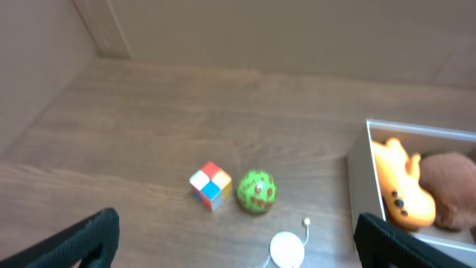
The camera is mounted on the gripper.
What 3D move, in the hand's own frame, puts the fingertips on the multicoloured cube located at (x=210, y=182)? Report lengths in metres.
Move the gripper 0.046 metres left, 0.172 metres down and 0.252 metres forward.
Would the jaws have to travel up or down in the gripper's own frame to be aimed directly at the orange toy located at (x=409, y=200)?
In the gripper frame, pointing straight at the orange toy located at (x=409, y=200) requires the gripper to move down.
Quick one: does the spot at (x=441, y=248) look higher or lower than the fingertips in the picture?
The spot at (x=441, y=248) is lower in the picture.
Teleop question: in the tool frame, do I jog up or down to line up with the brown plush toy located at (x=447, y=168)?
In gripper coordinates, pointing straight at the brown plush toy located at (x=447, y=168) requires the gripper to move down.
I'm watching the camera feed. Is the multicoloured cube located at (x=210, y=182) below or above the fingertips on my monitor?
The multicoloured cube located at (x=210, y=182) appears above the fingertips in the photo.
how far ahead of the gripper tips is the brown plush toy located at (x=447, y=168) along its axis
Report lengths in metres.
0.240 metres from the fingertips.
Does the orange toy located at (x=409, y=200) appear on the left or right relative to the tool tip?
I'm going with right.
